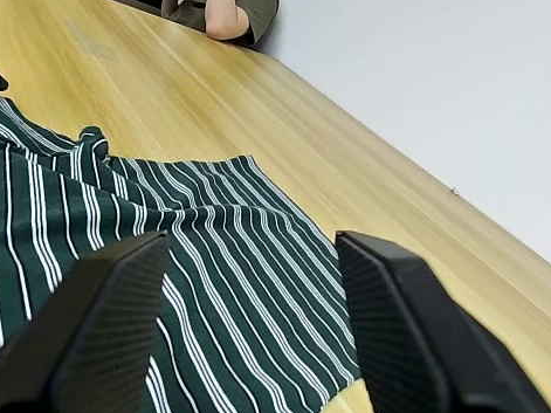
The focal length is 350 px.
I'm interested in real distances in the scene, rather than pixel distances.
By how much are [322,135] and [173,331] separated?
22.31 inches

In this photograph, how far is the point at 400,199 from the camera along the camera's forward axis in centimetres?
62.4

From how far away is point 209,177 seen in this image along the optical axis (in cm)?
39.8

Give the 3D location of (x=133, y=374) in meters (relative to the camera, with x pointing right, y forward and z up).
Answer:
(-0.032, 0.079, -0.038)

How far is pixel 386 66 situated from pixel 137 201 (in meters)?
0.781

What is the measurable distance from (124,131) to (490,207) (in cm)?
71.4

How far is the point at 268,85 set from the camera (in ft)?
2.753

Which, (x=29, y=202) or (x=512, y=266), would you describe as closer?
(x=29, y=202)

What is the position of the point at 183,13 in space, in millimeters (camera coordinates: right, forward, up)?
(-279, 1058, 581)

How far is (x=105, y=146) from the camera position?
326 millimetres

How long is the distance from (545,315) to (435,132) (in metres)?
0.443

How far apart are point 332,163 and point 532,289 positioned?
0.358m

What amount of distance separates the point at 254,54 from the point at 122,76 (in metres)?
0.622

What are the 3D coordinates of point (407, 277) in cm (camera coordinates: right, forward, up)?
(2.6, 7.1, -1.4)

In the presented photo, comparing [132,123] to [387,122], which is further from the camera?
[387,122]

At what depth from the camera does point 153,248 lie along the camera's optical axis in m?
0.091

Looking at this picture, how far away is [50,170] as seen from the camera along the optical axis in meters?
0.281

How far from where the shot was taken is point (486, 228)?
698mm

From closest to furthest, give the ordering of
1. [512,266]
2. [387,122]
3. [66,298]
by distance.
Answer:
[66,298]
[512,266]
[387,122]

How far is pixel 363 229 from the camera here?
18.81 inches

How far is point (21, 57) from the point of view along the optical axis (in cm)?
41.9

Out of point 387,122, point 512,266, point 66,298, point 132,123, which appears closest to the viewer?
point 66,298

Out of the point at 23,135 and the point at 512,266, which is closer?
the point at 23,135
